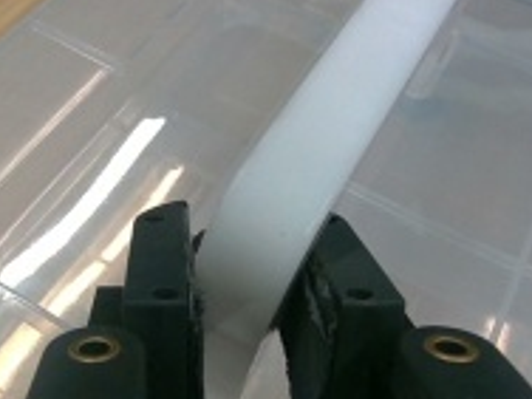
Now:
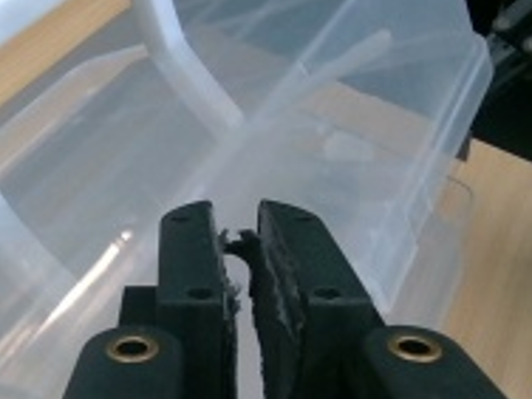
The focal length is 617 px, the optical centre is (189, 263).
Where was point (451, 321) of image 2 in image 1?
out of view
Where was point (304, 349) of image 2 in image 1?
on the gripper
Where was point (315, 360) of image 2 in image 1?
on the gripper
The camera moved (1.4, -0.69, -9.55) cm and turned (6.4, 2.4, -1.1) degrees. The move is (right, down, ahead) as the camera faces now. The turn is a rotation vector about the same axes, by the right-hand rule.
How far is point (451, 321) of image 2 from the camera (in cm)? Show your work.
Same point in image 1: out of view, so can't triangulate
Depth by eye: about 44.8 cm
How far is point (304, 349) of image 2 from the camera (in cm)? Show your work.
Same point in image 1: it moves with the camera, so can't triangulate
Depth by eye: about 8.1 cm
